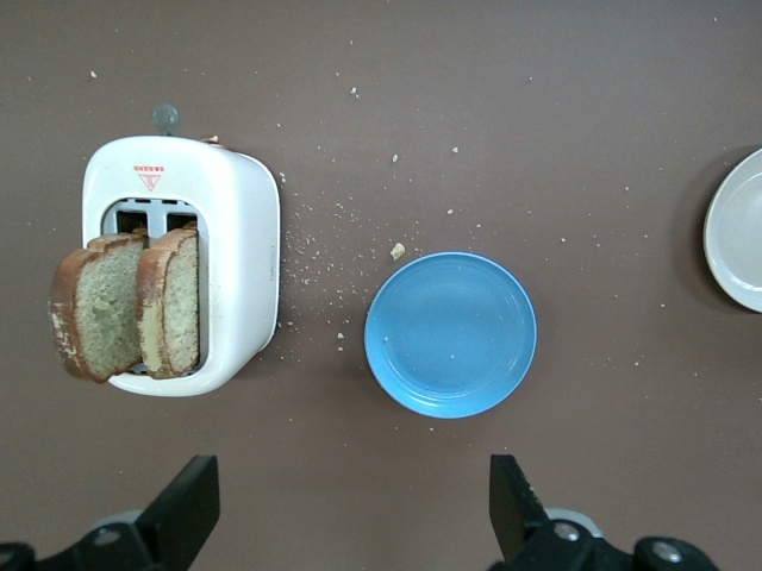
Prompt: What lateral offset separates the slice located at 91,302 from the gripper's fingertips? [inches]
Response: left: 7.8 in

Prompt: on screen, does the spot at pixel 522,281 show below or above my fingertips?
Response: above

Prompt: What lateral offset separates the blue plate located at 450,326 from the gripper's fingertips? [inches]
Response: right: 3.4 in

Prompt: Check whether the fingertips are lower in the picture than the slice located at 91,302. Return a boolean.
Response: true

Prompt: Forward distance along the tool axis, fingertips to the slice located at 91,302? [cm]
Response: 16.5 cm

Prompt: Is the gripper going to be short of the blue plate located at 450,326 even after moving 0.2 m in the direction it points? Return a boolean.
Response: true

